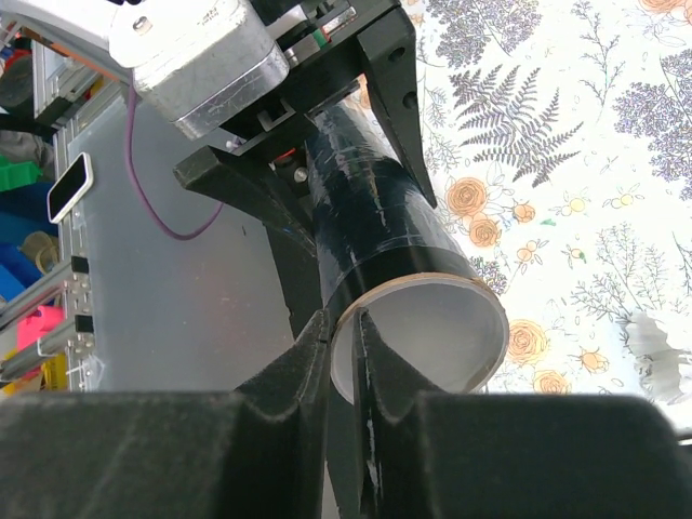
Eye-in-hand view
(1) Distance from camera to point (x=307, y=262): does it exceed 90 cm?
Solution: no
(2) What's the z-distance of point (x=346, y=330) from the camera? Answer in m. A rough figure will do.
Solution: ~0.14 m
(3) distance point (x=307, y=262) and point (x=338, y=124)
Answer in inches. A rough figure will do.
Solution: ~9 in
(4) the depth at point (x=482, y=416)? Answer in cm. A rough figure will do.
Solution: ~3 cm
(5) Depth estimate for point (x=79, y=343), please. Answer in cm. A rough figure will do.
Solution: ~70 cm
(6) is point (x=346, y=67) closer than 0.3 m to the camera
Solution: yes
